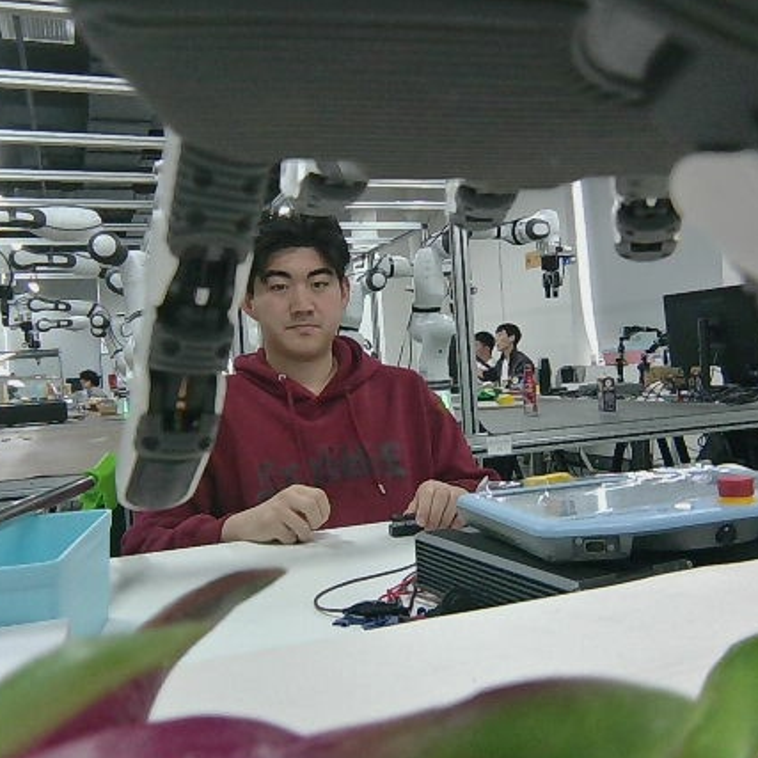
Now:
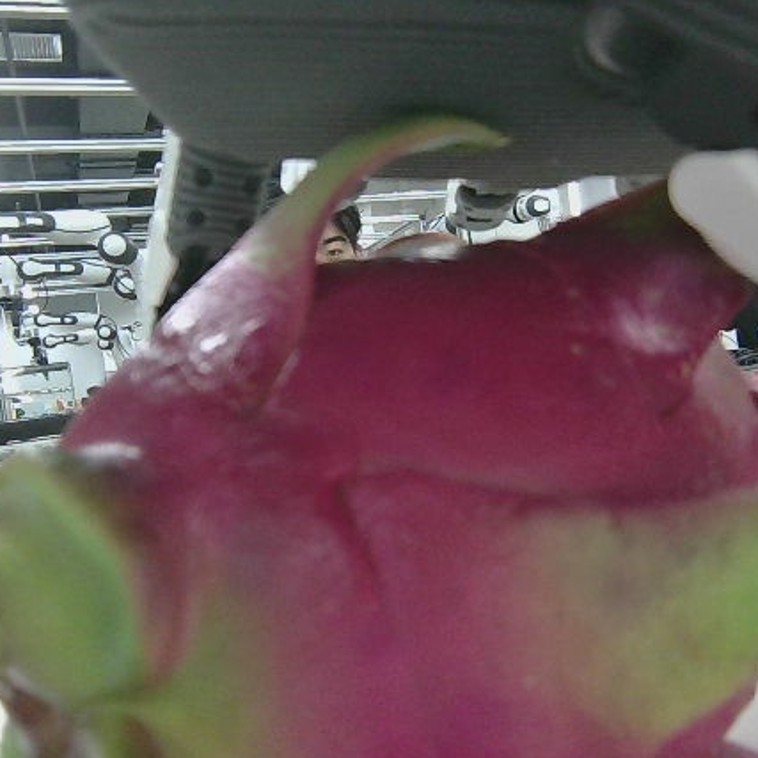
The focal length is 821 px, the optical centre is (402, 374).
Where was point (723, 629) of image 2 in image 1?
out of view
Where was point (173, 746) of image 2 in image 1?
out of view
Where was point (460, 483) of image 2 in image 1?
out of view
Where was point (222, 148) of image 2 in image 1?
on the gripper
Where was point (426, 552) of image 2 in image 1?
out of view
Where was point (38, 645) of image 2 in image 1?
out of view
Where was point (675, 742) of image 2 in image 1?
out of view
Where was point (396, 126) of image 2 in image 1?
moved
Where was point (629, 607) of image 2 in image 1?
out of view
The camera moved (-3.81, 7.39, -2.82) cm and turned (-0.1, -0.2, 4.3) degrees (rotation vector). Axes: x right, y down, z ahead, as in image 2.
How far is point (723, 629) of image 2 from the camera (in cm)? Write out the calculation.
Match in image 1: out of view, so can't triangulate
Depth ≈ 8.7 cm
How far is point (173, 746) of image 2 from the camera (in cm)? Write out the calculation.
Match in image 1: out of view, so can't triangulate
Depth ≈ 8.0 cm
